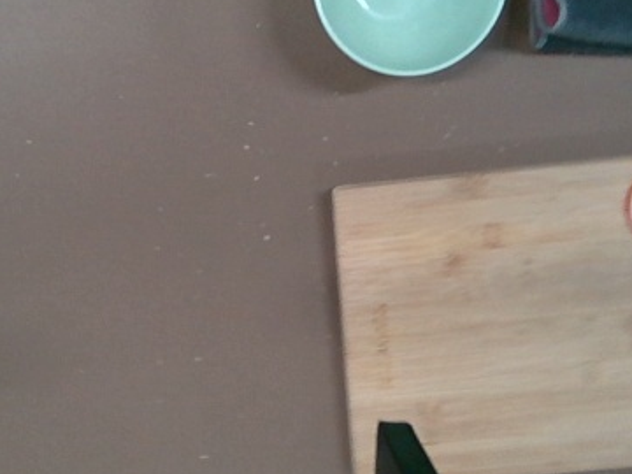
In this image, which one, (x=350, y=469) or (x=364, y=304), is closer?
(x=364, y=304)

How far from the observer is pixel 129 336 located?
1.667 ft

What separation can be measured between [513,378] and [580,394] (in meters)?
0.05

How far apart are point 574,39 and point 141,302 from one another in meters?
0.35

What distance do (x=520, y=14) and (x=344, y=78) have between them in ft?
0.42

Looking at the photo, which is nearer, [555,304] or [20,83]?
[20,83]

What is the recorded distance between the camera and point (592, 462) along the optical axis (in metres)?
0.56

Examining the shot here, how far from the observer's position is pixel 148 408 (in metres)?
0.52

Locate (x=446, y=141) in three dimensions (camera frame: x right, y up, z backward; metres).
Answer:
(0.091, 0.069, -0.495)

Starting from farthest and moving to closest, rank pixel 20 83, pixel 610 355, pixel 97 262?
1. pixel 610 355
2. pixel 97 262
3. pixel 20 83

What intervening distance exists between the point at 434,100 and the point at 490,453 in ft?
0.88

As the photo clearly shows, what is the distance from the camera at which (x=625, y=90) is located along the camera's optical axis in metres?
0.50

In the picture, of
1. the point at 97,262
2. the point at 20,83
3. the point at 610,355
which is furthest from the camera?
the point at 610,355

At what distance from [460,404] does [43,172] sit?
35.3cm

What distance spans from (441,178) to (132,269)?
23.3 cm

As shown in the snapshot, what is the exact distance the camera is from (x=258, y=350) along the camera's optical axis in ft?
1.71

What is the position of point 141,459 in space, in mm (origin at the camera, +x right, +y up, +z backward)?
(-138, -175, -534)

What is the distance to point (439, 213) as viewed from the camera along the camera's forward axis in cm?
49.3

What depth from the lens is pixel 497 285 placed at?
1.674 feet

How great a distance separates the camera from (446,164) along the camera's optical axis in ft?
1.64

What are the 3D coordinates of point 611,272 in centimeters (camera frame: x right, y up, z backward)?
(20.9, -2.4, -51.6)

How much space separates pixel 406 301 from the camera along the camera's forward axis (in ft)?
1.66
